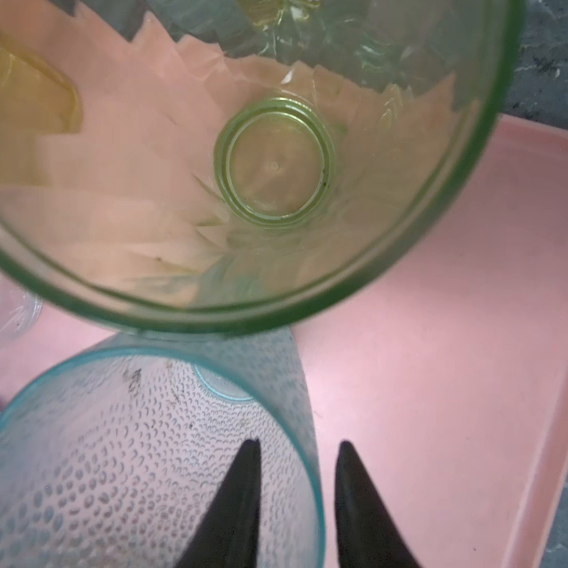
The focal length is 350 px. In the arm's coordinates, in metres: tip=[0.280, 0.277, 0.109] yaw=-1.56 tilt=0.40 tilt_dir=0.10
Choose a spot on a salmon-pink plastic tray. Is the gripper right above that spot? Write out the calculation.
Salmon-pink plastic tray: at (452, 363)
Spot straight below the gripper: (301, 344)
Gap right in the image ≈ 0.082 m
Gap up in the image ≈ -0.010 m
Image right, in the arm's axes = (cos(yaw), sin(yaw)) = (cos(-1.56), sin(-1.56)) = (0.011, -1.000)
Image up, in the arm's axes = (-sin(yaw), cos(yaw)) = (1.000, 0.011)
Move = gap right × image right + gap up × image up = 0.082 × (0.011, -1.000) + (-0.010) × (1.000, 0.011) = (-0.009, -0.082) m
Goal = tip + move = (0.280, 0.277) + (-0.009, -0.082) = (0.271, 0.195) m
Length of the move = √((-0.009)² + (-0.082)²) = 0.082 m
Lined up (within 0.02 m)? 0.082 ≥ 0.02, so no
